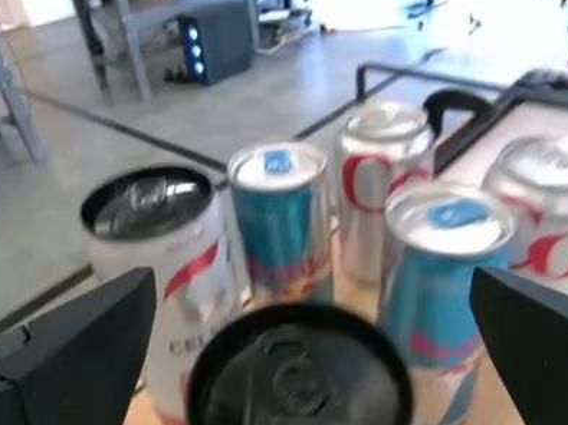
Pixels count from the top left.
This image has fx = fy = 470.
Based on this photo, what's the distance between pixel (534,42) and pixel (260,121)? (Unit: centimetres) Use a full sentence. The actual distance between pixel (534,42) and pixel (260,121) is close to 199.7cm.
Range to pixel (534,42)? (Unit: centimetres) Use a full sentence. The estimated depth of pixel (534,42) from the camera is 316.5cm.
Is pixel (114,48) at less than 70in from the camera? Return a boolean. False
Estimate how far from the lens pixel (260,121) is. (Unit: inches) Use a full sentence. From the viewpoint of this photo, pixel (260,121) is 104.7in away.
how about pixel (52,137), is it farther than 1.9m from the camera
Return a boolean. True
